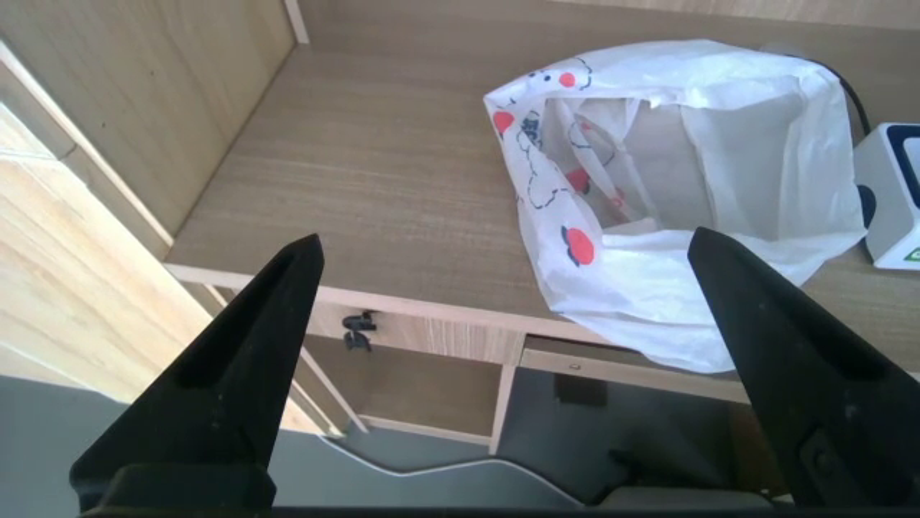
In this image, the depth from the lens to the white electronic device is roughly 38.9 centimeters.
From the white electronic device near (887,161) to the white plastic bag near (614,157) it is 21.8 centimeters.
